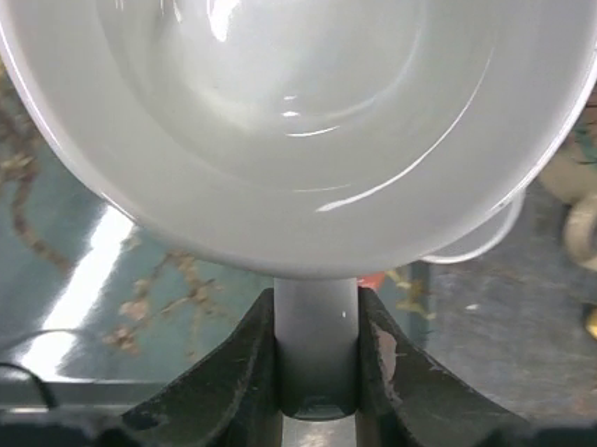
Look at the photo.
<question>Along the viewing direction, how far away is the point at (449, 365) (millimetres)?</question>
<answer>383 mm.</answer>
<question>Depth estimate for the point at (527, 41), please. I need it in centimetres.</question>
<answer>10.2 cm.</answer>
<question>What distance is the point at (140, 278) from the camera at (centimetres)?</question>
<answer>34.6 cm.</answer>
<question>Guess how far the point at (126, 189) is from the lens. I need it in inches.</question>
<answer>3.8 in.</answer>
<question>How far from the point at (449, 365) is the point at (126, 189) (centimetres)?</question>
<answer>32.8 cm.</answer>
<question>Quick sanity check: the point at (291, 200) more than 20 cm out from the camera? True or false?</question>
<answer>False.</answer>
